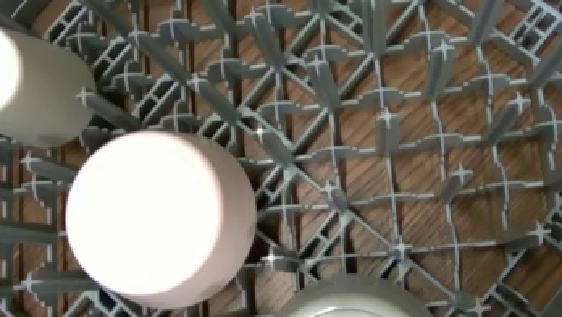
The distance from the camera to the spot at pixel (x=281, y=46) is 40.7 centimetres.
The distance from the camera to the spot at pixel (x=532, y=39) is 37.2 centimetres.
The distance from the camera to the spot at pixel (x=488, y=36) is 36.6 centimetres.
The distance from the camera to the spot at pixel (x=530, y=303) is 33.6 centimetres.
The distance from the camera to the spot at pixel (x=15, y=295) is 40.7 centimetres.
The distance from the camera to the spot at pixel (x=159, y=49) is 37.2 centimetres.
